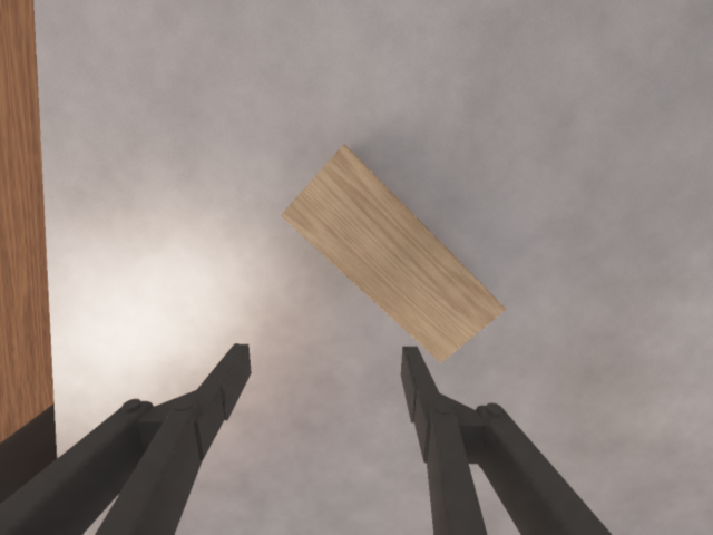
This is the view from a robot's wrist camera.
Query: The block seen at (391,255) and the surface at (275,290): distance?
Result: ~3.4 inches
Query: Does the surface at (602,240) appear deeper in the image than the block seen at (391,255)? Write 1 for yes and 0 for no.
Result: 1
Query: Now find how far the surface at (79,247) is from the surface at (491,143).
Result: ~10.1 inches
Query: Range to the surface at (683,407)?
Result: ~8.8 inches
Query: Give me the range from the camera to the surface at (46,273).
Result: ~38.9 inches
Query: So how far away from us is the surface at (79,247) in this picture?
Result: ~8.0 inches
Query: How far is the surface at (203,173) from me, looking through this camera?
Result: ~7.4 inches
